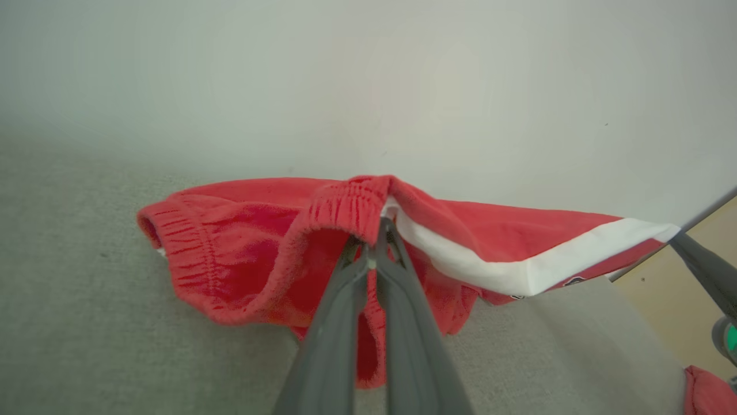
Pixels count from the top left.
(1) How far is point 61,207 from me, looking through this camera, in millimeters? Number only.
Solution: 133
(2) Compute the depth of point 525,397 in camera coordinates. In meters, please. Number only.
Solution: 0.175
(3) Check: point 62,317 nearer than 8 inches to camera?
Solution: yes
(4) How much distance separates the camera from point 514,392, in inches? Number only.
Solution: 6.9
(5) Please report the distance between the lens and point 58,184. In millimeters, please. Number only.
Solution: 142
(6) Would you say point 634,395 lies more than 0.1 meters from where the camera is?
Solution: yes
